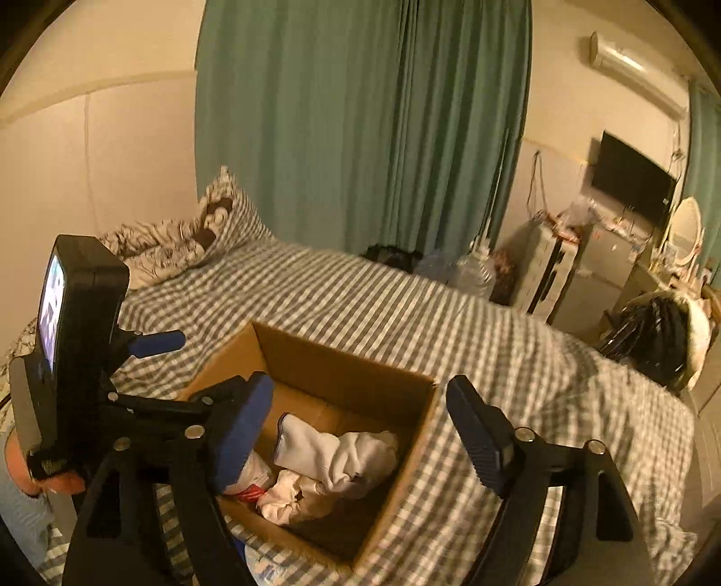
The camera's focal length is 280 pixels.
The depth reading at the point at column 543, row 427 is 11in.
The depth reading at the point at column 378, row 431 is 12in.
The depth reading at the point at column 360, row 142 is 58in.
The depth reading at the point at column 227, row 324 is 17in.
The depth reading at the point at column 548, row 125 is 50in.
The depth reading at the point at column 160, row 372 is 13in.
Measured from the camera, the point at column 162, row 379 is 13in away.
